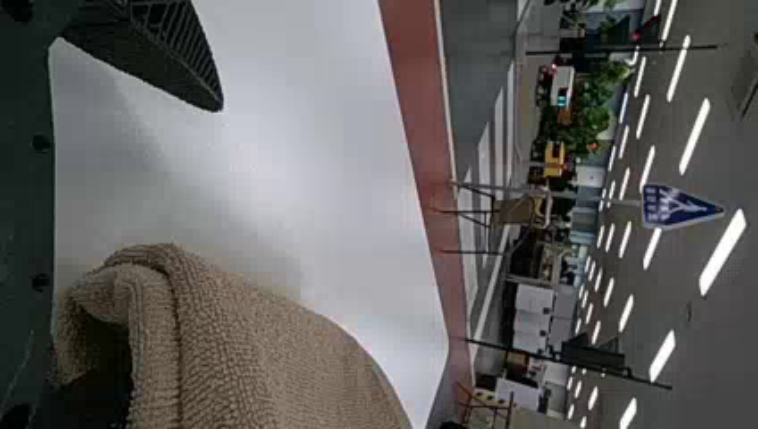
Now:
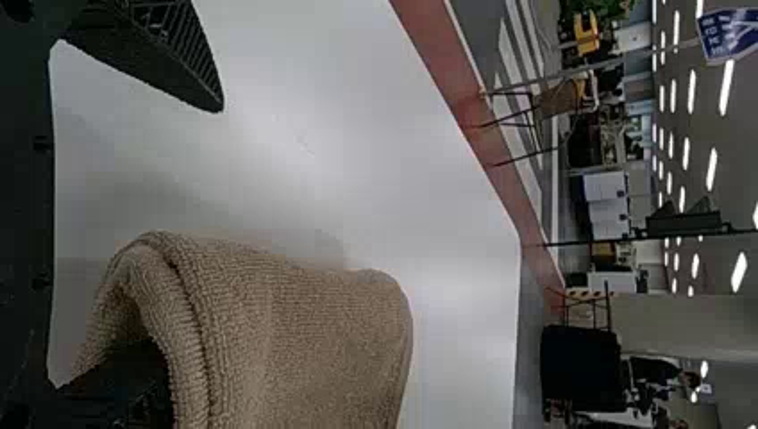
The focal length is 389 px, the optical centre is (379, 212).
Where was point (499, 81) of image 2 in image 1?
[470, 176]
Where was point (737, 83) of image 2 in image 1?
[661, 247]
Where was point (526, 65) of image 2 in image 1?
[497, 169]
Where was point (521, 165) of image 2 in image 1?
[467, 259]
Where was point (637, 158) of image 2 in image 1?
[568, 282]
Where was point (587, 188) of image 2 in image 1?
[518, 297]
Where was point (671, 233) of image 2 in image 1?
[580, 363]
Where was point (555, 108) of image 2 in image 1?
[511, 217]
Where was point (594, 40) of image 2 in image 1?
[558, 167]
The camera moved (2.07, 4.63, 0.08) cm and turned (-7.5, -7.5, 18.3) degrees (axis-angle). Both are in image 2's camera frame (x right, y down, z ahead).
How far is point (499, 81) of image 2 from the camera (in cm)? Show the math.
Match in image 1: (470, 176)
Lens distortion: small
Without the rotation = (470, 176) rotated by (7.5, 7.5, -18.3) degrees = (502, 85)
Disparity in y = 85 - 81 = 4 px, too small to triangulate
Depth by eye ~ 381.9 cm
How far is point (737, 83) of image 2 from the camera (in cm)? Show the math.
Match in image 1: (661, 247)
Lens distortion: small
Without the rotation = (661, 247) rotated by (7.5, 7.5, -18.3) degrees = (739, 87)
Disparity in y = 87 - 83 = 4 px, too small to triangulate
Depth by eye ~ 528.7 cm
